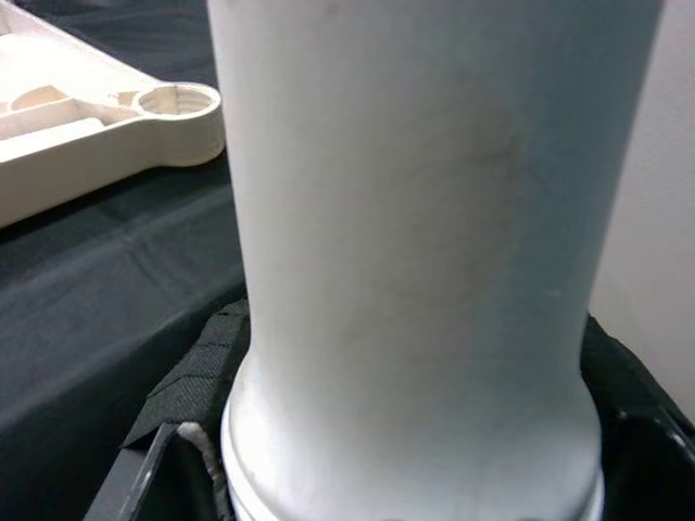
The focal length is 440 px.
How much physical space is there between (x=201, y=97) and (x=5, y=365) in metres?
0.195

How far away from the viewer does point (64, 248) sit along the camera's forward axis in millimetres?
239

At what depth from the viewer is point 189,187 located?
0.288m

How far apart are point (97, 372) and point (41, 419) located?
25mm

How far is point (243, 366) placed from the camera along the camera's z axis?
69mm

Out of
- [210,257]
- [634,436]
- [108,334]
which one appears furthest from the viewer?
[210,257]

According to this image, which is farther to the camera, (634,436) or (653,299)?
(653,299)

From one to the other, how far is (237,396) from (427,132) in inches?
1.81

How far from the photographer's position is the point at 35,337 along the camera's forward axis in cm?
19.8

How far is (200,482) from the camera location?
0.063 metres

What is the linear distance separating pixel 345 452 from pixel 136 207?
0.256 metres

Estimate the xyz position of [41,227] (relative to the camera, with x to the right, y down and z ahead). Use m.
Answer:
(-0.177, -0.018, 0.249)

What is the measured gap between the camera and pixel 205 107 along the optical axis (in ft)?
0.982

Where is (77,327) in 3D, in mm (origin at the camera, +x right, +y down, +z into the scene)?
(-128, 31, 203)

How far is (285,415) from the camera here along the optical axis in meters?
0.058

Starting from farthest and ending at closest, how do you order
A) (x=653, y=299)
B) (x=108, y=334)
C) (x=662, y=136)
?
(x=653, y=299)
(x=662, y=136)
(x=108, y=334)

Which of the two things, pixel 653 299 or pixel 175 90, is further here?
pixel 653 299

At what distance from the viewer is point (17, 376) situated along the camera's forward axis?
0.603ft

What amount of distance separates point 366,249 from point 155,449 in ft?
0.130

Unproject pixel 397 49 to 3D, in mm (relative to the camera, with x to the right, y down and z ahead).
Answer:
(4, -20, 42)

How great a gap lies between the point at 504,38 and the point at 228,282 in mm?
209

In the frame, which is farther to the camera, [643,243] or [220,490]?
[643,243]

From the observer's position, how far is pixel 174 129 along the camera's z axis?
27.8 cm
